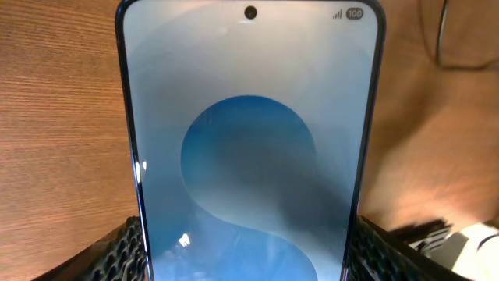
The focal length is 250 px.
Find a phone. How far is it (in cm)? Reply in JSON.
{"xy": [250, 72], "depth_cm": 7.8}
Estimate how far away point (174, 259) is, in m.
0.10
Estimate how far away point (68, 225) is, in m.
0.22
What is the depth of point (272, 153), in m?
0.09
